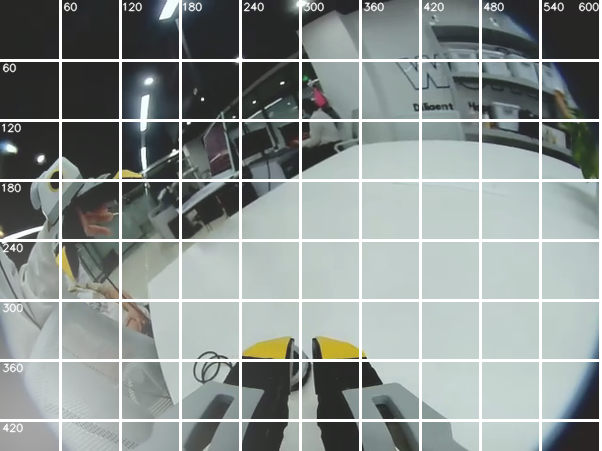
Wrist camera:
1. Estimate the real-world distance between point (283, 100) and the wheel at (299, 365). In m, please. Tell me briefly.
Just about 4.280 m.
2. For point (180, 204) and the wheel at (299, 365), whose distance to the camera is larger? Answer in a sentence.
I'd go with point (180, 204).
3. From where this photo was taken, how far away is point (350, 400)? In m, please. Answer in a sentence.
The camera is 0.048 m from point (350, 400).
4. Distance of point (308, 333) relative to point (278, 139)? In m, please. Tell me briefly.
Estimated: 4.365 m.
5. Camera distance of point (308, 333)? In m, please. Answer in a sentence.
That's 0.189 m.
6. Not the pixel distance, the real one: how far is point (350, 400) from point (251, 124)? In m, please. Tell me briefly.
Looks like 4.855 m.
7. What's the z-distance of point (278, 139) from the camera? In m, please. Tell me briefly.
About 3.891 m.
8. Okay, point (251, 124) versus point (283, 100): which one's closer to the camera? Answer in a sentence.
Point (283, 100) is in front.
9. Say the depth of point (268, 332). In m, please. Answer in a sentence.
Point (268, 332) sits about 0.205 m away.
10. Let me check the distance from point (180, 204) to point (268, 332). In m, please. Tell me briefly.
0.797 m
